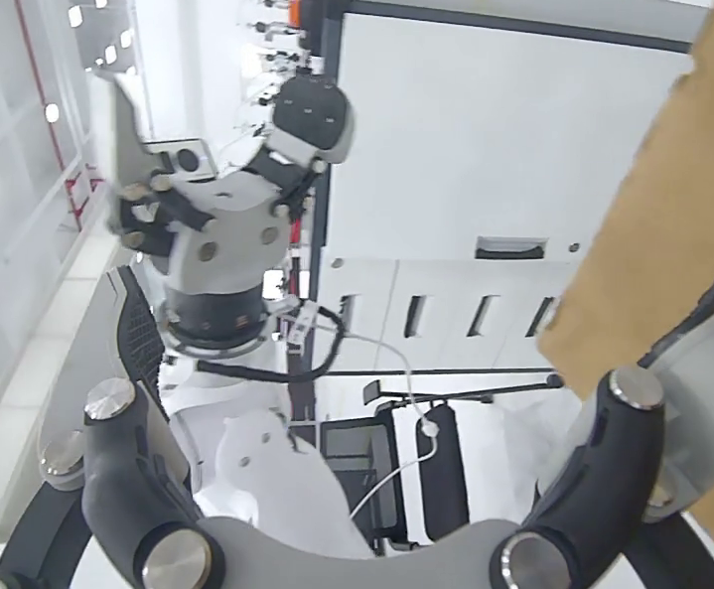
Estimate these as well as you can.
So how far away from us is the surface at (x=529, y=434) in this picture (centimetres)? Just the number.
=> 196.1
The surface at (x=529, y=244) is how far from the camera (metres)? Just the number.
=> 0.809
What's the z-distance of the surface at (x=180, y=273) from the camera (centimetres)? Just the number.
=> 24.5
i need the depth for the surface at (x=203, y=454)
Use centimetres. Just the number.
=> 32.0
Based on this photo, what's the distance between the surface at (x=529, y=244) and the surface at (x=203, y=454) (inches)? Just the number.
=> 25.4
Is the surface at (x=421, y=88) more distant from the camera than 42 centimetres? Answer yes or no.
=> yes
